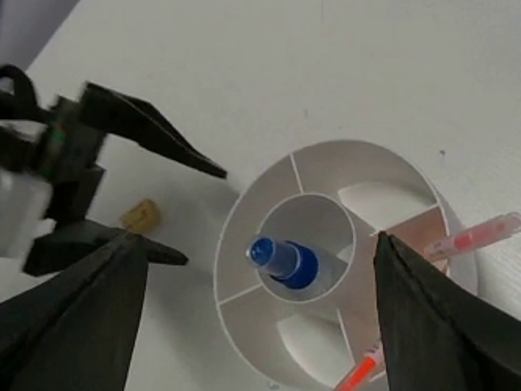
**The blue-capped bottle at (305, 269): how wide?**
2.4 centimeters.

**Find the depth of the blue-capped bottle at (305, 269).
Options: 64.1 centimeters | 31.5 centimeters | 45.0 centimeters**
31.5 centimeters

